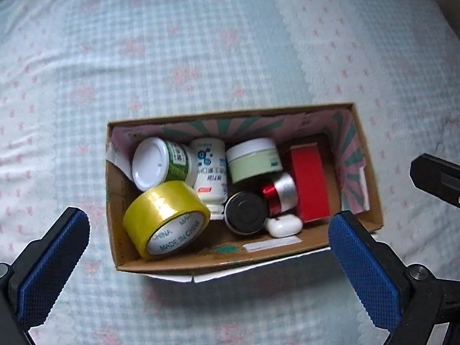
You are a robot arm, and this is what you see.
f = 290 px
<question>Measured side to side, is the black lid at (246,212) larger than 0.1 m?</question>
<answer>no</answer>
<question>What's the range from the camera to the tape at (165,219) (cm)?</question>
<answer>I'd estimate 29.4 cm.</answer>
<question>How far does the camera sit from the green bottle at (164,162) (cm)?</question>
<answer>34.9 cm from the camera.</answer>
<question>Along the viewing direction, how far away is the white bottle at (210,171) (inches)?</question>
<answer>15.0 in from the camera.</answer>
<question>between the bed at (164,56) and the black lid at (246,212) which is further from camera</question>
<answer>I think the bed.</answer>
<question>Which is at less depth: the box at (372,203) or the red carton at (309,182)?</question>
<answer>The closer one is the box.</answer>
